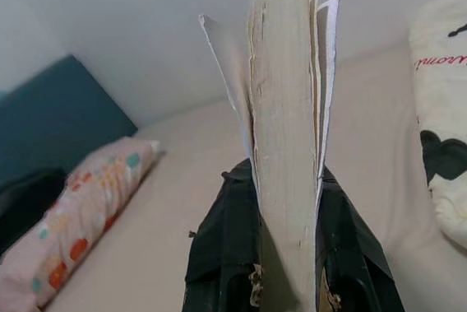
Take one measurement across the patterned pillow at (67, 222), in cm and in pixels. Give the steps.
Real size: about 15.8 cm
Edges: (51, 208), (93, 244)
Size in the image = sqrt((93 - 51)^2 + (244 - 208)^2) = 55 px
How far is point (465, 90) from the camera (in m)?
0.578
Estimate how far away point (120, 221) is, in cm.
99.0
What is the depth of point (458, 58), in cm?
65.7
